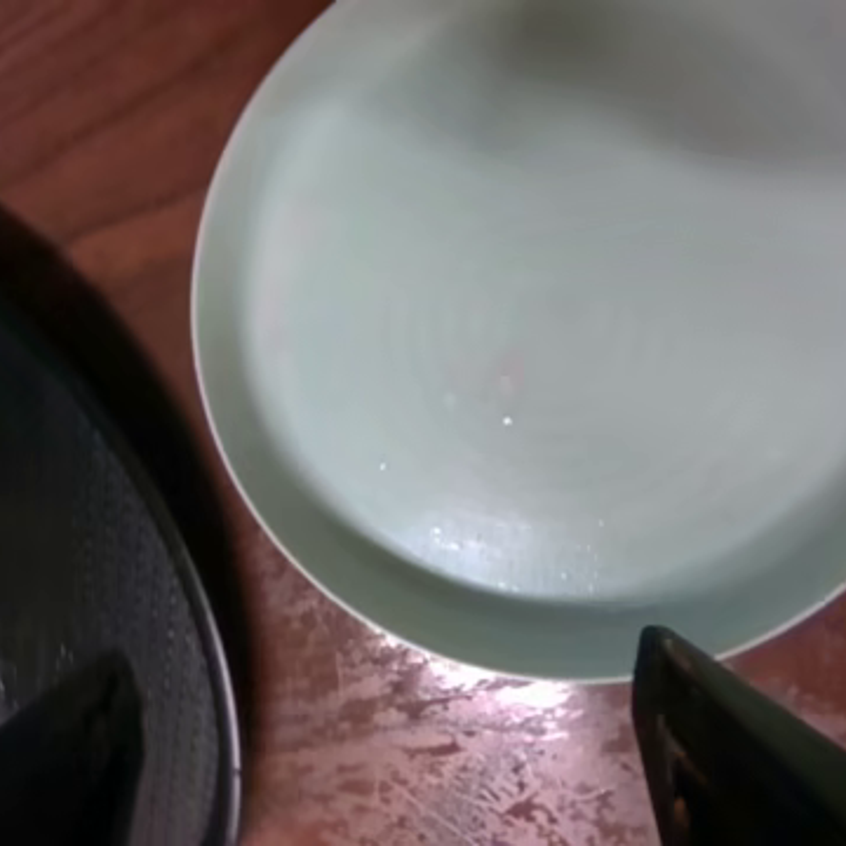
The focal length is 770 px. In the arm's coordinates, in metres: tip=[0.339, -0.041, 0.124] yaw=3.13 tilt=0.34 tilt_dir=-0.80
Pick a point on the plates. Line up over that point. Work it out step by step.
Plates: pixel (598, 332)
Spot straight below the gripper: (478, 458)
Gap right in the image ≈ 0.031 m
Gap up in the image ≈ 0.037 m
Image right, in the arm's axes = (cos(yaw), sin(yaw)) = (cos(3.13), sin(3.13)) = (-1.000, 0.012)
Image up, in the arm's axes = (-sin(yaw), cos(yaw)) = (-0.012, -1.000)
Move = gap right × image right + gap up × image up = 0.031 × (-1.000, 0.012) + 0.037 × (-0.012, -1.000) = (-0.031, -0.037) m
Target = tip + move = (0.339, -0.041) + (-0.031, -0.037) = (0.308, -0.078) m
Length of the move = √((-0.031)² + (-0.037)²) = 0.048 m
Lined up before moving (within 0.02 m)? 0.048 ≥ 0.02, so no
